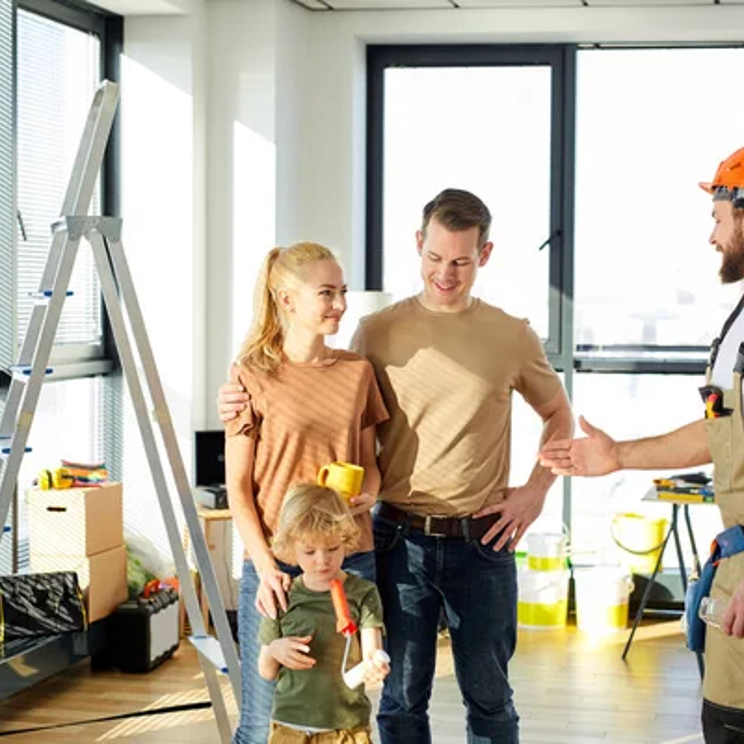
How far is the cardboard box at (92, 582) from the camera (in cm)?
578.9
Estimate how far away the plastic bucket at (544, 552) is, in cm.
693.4
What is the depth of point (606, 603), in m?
6.746
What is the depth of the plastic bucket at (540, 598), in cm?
682.4
